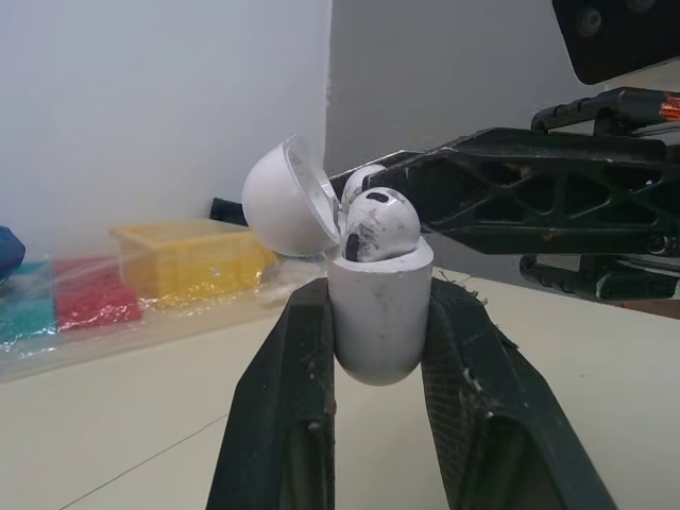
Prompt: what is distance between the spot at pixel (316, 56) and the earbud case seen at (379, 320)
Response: 90.4 centimetres

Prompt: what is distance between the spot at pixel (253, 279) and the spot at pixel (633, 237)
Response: 47.3 centimetres

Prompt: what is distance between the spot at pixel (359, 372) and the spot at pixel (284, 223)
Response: 3.2 centimetres

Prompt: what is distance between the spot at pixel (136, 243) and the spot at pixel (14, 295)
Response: 14.1 centimetres

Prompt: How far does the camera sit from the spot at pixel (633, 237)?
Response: 9.4 centimetres

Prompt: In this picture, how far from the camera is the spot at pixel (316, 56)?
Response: 86.6 centimetres

